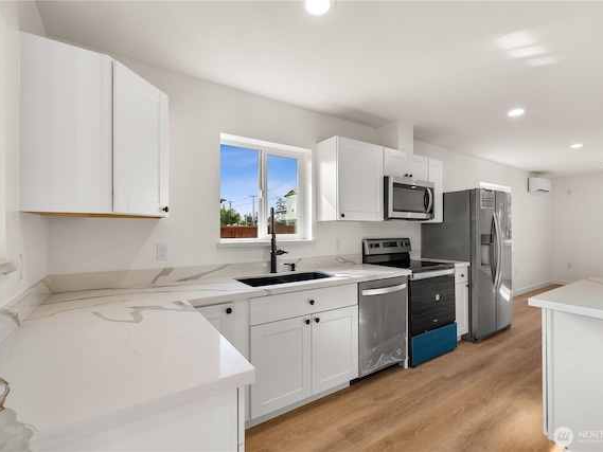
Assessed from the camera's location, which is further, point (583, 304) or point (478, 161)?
point (478, 161)

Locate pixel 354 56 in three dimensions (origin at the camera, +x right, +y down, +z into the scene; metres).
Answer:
(0.34, -1.09, 1.98)

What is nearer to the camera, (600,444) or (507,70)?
(600,444)

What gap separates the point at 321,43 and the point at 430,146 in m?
2.64

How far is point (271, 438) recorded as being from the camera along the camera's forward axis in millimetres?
1843

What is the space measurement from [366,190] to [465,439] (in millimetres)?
1965

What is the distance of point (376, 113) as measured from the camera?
2971mm

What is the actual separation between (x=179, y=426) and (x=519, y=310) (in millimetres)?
5265

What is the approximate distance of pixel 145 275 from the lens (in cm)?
208

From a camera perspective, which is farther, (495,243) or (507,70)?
(495,243)

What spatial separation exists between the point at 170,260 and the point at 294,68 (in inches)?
62.4

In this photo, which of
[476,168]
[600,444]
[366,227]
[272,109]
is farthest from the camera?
[476,168]

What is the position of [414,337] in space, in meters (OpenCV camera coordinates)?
(1.01, 0.99, 2.72)

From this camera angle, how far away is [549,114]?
9.55 feet

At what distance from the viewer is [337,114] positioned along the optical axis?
301 cm

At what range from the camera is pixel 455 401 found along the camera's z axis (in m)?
2.19

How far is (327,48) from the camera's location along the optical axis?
1888 millimetres

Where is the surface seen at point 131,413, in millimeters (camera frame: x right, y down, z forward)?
(-363, 402, 676)

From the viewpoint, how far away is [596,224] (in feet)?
19.2

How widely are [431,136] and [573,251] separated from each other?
16.4 ft

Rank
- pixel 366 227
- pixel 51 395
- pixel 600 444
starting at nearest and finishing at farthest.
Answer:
pixel 51 395, pixel 600 444, pixel 366 227

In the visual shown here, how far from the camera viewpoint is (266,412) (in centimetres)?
194

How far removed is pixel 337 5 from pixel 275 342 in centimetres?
193
